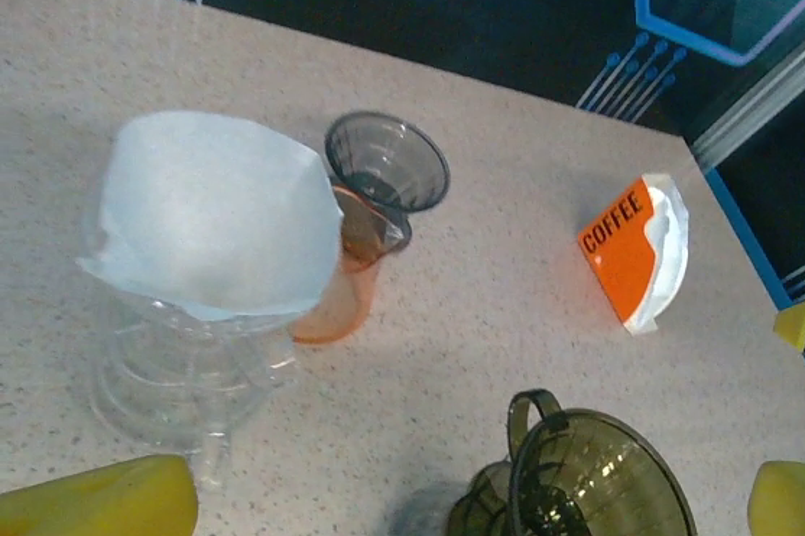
Prompt: Approaching the white filter at x=210, y=213 to sweep it over to the olive dripper at x=591, y=523: come at it from the left or right, in camera terms?
Response: left

Prompt: To slide the grey dripper at x=386, y=162 until it touches the olive dripper at x=591, y=523, which way, right or left, must the grey dripper at x=386, y=162 be pushed as seen in the image?
Response: right

Prompt: After a left-right flip of the picture, where would the white filter at x=210, y=213 sit relative to the grey dripper at x=386, y=162: right or left?
Response: right

Prompt: If the gripper traveled in a straight line from the camera to each object, which trip would be longer, the grey dripper at x=386, y=162 or the olive dripper at x=591, y=523?
Response: the grey dripper

Prompt: If the robot collected items in top-down order as shown in the photo, which of the olive dripper at x=591, y=523 or the white filter at x=210, y=213 would be collected earlier?
Response: the white filter

